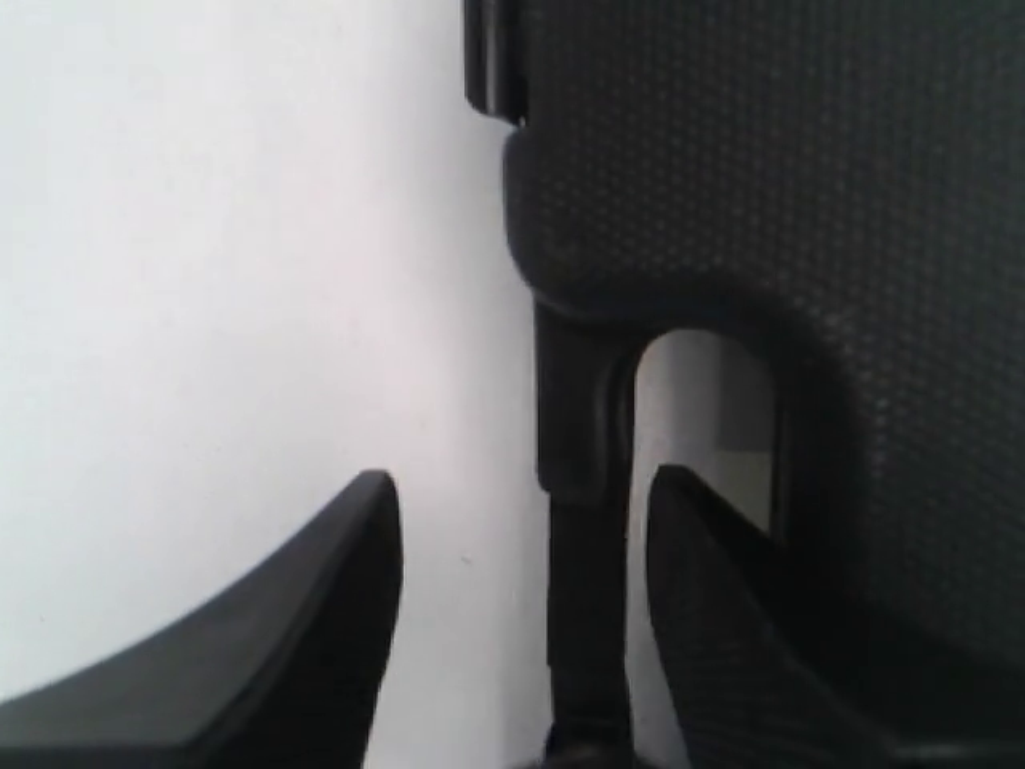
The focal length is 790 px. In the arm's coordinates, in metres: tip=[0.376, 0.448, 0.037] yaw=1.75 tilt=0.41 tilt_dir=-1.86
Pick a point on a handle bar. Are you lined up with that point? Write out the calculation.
Handle bar: at (583, 433)
Going straight down, the gripper lands at: (594, 482)
Error right in the image ≈ 0.008 m
Error up in the image ≈ 0.024 m
Image right, in the arm's axes = (cos(yaw), sin(yaw)) = (cos(1.75), sin(1.75)) = (-0.178, 0.984)
Image up, in the arm's axes = (-sin(yaw), cos(yaw)) = (-0.984, -0.178)
Move = error right * image right + error up * image up = 0.008 * (-0.178, 0.984) + 0.024 * (-0.984, -0.178) = (-0.025, 0.004) m
Target = tip + move = (0.376, 0.448) + (-0.025, 0.004) = (0.351, 0.452) m
Distance to move = sqrt((-0.025)^2 + 0.004^2) = 0.025 m
Lined up (within 0.02 m)? 0.025 >= 0.02, so no
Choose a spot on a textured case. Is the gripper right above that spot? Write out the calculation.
Textured case: at (767, 162)
Going straight down, the gripper lands at: (594, 482)
Error right in the image ≈ 0.031 m
Error up in the image ≈ 0.060 m
Image right, in the arm's axes = (cos(yaw), sin(yaw)) = (cos(1.75), sin(1.75)) = (-0.178, 0.984)
Image up, in the arm's axes = (-sin(yaw), cos(yaw)) = (-0.984, -0.178)
Move = error right * image right + error up * image up = 0.031 * (-0.178, 0.984) + 0.060 * (-0.984, -0.178) = (-0.065, 0.020) m
Target = tip + move = (0.376, 0.448) + (-0.065, 0.020) = (0.311, 0.468) m
Distance to move = sqrt((-0.065)^2 + 0.020^2) = 0.068 m
Lined up (within 0.02 m)? 0.068 >= 0.02, so no
